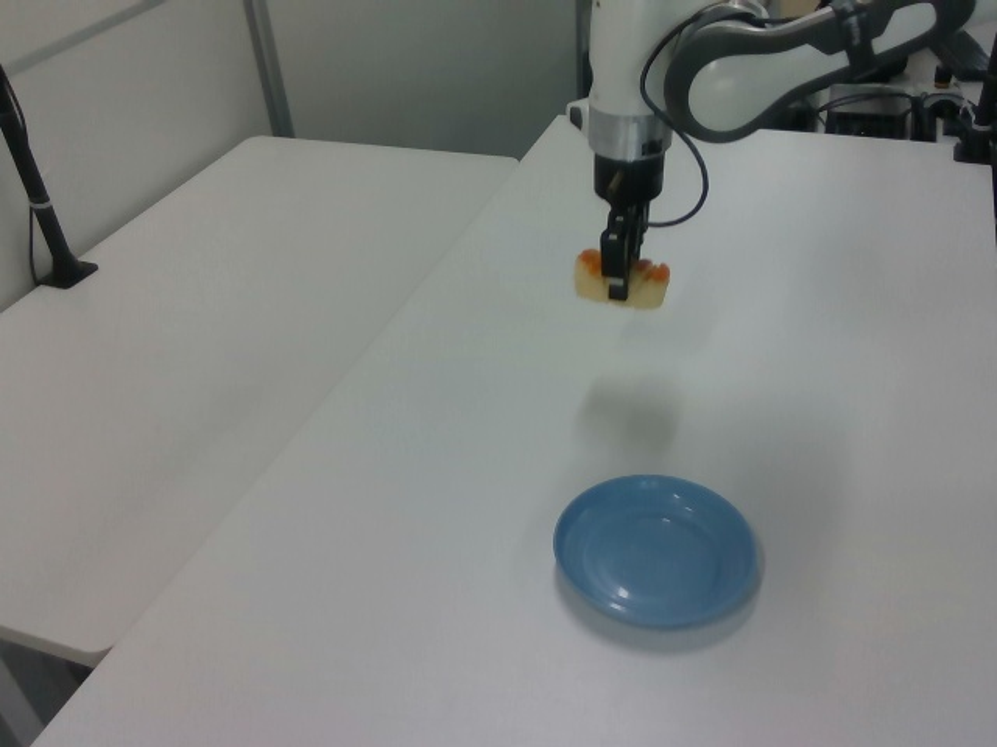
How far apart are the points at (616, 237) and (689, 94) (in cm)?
20.3
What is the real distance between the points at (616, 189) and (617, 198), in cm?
1.0
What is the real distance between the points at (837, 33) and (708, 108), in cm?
11.9
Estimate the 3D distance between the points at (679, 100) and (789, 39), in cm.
10.2
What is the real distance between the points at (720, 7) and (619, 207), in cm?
22.2
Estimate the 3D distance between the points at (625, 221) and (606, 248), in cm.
3.6
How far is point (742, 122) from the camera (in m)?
0.84
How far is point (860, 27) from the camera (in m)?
0.79
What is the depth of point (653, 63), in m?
0.91
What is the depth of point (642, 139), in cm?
95.5
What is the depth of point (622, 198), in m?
1.00
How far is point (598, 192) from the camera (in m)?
1.02
